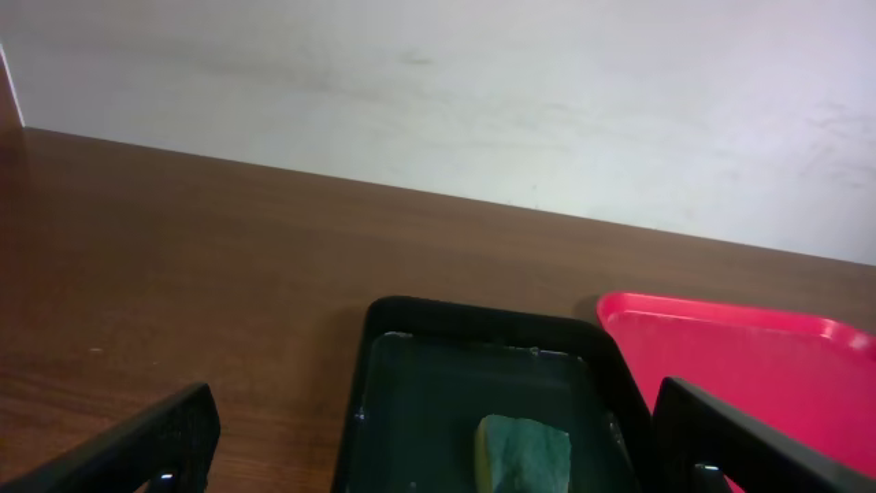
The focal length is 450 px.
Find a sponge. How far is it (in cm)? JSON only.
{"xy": [522, 447], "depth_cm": 25.7}
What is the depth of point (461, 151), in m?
0.60
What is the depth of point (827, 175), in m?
0.60
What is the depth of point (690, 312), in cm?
45.4
